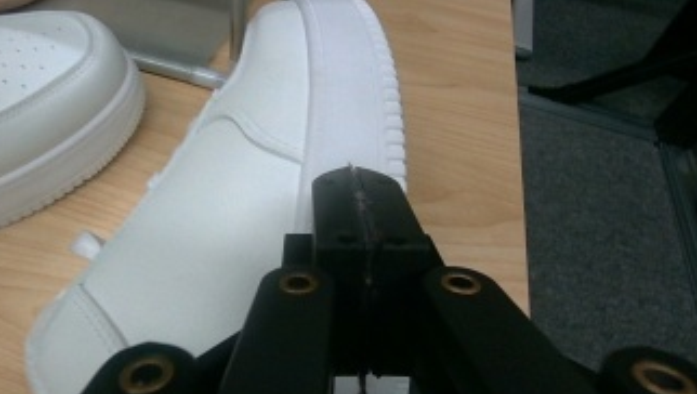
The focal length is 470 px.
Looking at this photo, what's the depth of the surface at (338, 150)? around 5 in
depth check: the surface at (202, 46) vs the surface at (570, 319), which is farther the surface at (570, 319)
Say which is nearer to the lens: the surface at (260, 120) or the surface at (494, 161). the surface at (260, 120)
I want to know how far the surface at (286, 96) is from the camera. around 6 in
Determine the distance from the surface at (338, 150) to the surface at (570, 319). around 37 in
